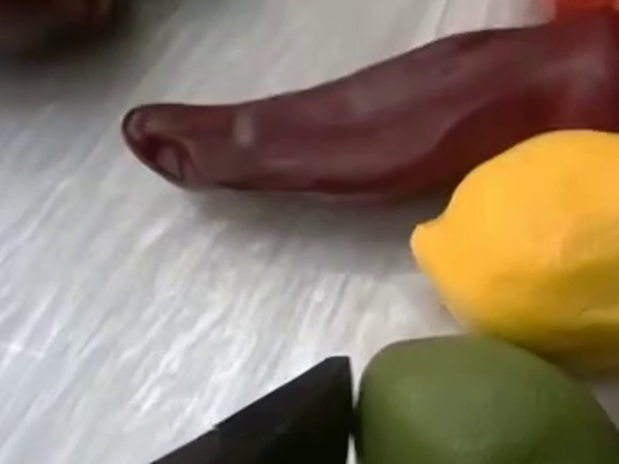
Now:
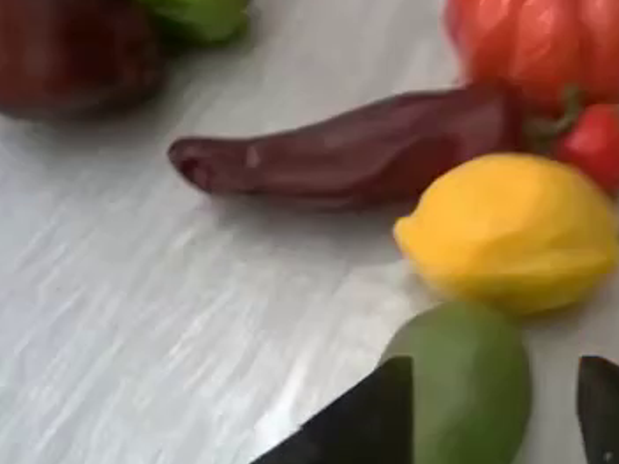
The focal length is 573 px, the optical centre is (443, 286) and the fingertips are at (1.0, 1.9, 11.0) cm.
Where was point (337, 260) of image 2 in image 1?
[366, 267]
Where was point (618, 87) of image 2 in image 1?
out of view
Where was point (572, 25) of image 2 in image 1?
out of view
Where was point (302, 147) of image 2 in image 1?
[316, 115]
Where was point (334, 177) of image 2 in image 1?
[361, 159]
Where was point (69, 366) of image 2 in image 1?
out of view
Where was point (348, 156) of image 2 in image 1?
[383, 127]
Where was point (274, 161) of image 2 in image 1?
[274, 137]
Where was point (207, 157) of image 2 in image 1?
[178, 132]
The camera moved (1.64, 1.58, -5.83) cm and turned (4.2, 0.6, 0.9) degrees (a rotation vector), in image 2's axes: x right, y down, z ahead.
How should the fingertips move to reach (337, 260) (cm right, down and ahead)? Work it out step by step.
In image 1: (366, 267)
Lens distortion: small
Without the rotation = (366, 267) rotated by (-4.2, -0.6, -0.9) degrees = (360, 310)
Parallax in y = 310 − 260 = 50 px
Pixels from centre = 310 − 286 = 24 px
Depth = (focal length × move down − pixels from centre × move ahead) / parallax = (573 × 1.58 − 24 × (-5.83)) / 50 = (905.34 − (-139.92)) / 50 = 1045.26 / 50 = 20.9 cm
Right of the camera = (x − centre x) × depth / focal length = (337 − 443) × 20.9 / 573 = -3.9 cm
Down from the camera = (y − centre y) × depth / focal length = (260 − 286) × 20.9 / 573 = -0.9 cm
Offset = (right, down, depth) − fingertips = (-3.9, -0.9, 20.9) − (1.0, 1.9, 11.0) = (-4.9, -2.8, 9.9) cm
Would the fingertips close on that exact spot? no
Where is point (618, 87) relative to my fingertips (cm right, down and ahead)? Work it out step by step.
In image 1: out of view, so can't triangulate
Estimated depth ≈ 20.1 cm
Right of the camera = (x − centre x) × depth / focal length = (618 − 443) × 20.1 / 573 = 6.1 cm
Down from the camera = (y − centre y) × depth / focal length = (87 − 286) × 20.1 / 573 = -7.0 cm
Offset = (right, down, depth) − fingertips = (6.1, -7.0, 20.1) − (1.0, 1.9, 11.0) = (5.1, -8.9, 9.1) cm
Would the fingertips close on that exact spot? no
